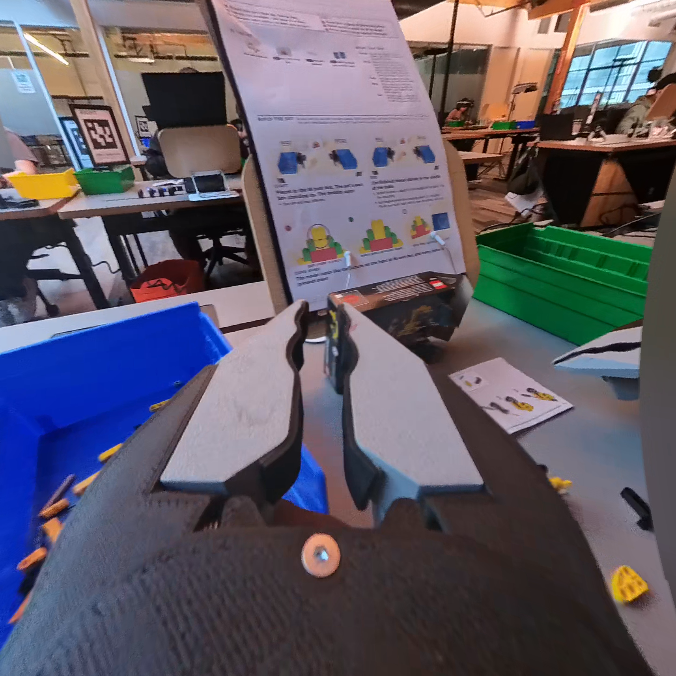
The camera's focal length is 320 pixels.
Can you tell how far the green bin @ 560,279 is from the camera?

46.3 cm

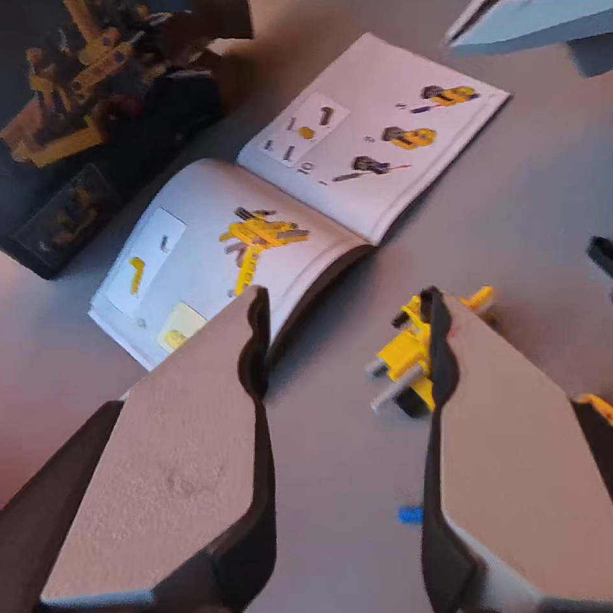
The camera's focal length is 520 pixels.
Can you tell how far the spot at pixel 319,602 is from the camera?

19.3 cm

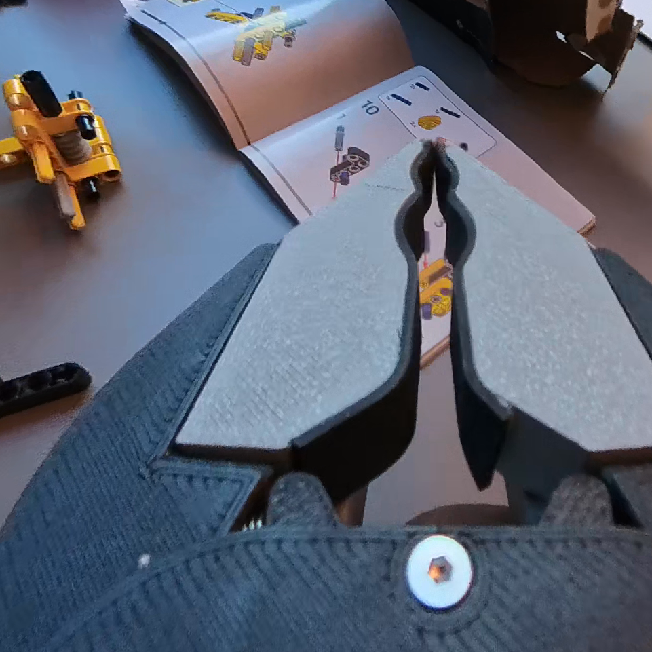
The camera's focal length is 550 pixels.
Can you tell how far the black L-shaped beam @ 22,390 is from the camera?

19.3 cm

